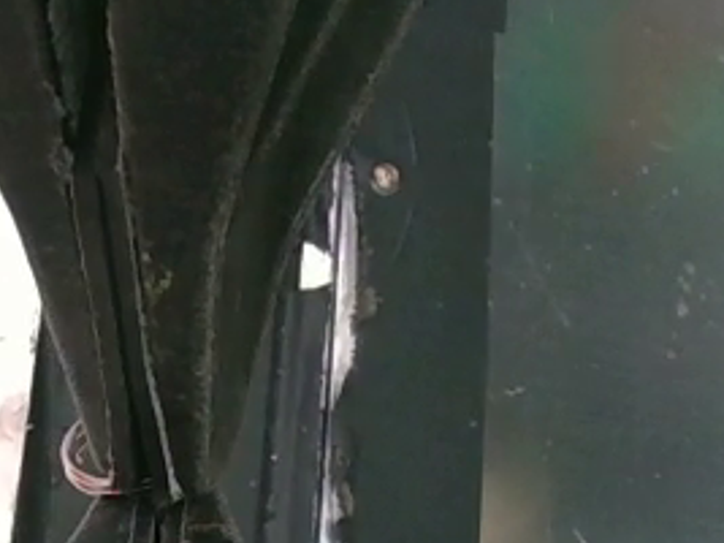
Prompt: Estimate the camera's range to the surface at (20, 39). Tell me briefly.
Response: Along the camera's viewing axis, the surface at (20, 39) is 77 mm out.

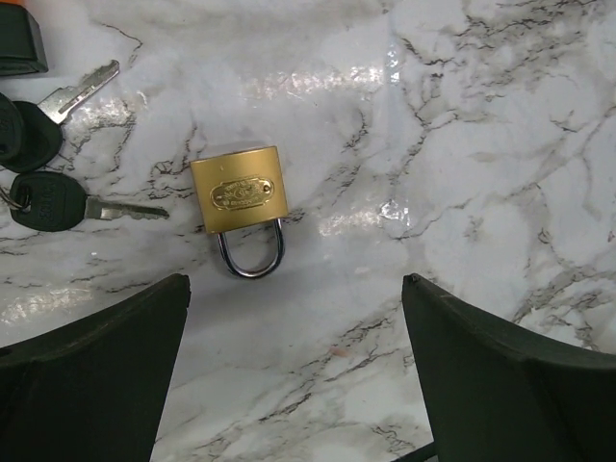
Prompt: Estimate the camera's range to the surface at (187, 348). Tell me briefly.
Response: Along the camera's viewing axis, the surface at (187, 348) is 175 mm out.

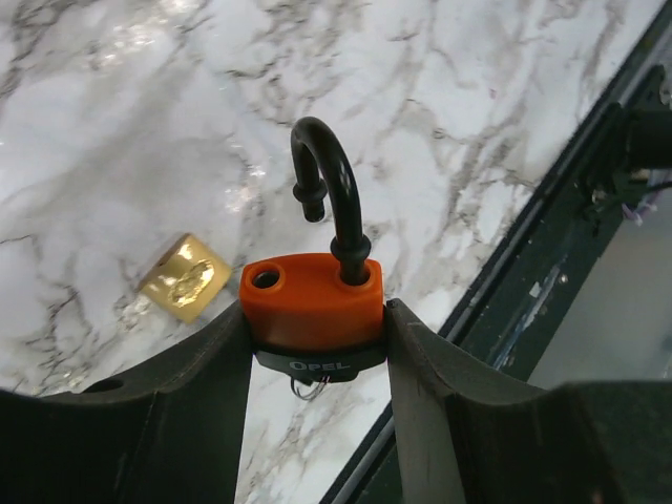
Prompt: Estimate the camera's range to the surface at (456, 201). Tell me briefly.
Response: Along the camera's viewing axis, the surface at (456, 201) is 323 mm out.

